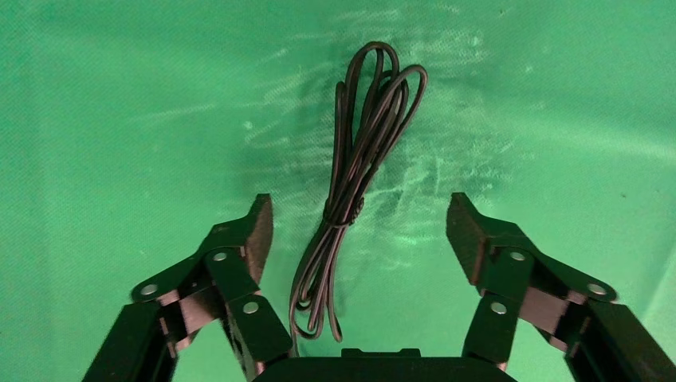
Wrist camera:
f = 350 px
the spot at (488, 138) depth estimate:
16.5 centimeters
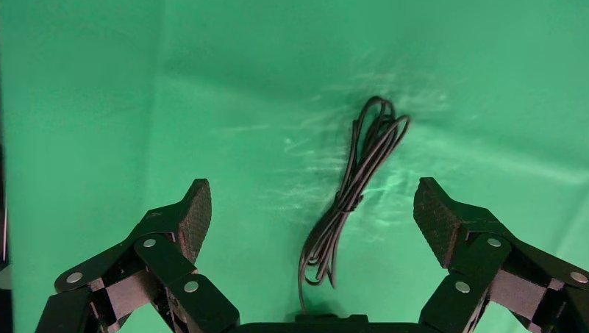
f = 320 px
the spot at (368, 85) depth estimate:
20.9 centimeters
